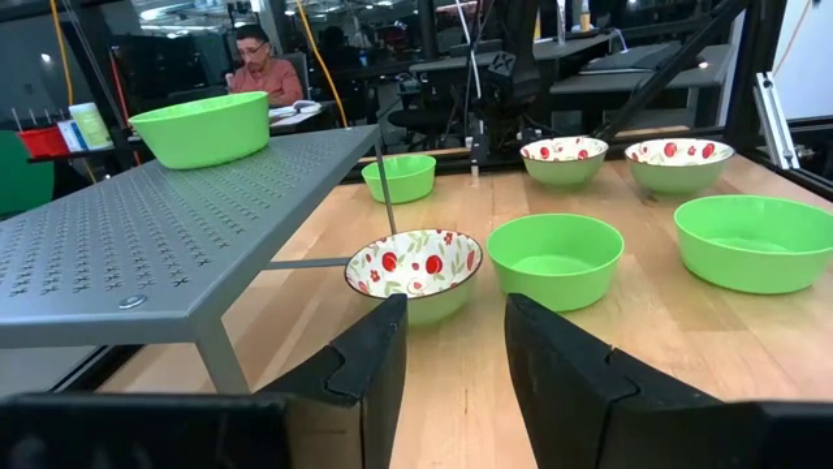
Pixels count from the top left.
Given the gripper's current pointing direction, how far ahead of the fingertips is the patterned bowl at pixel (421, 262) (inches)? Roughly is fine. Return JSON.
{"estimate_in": 12}
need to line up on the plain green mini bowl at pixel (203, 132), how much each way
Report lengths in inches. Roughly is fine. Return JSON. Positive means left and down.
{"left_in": 7, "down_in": -1}
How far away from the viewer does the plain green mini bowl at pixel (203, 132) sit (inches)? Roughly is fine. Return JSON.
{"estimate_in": 14}
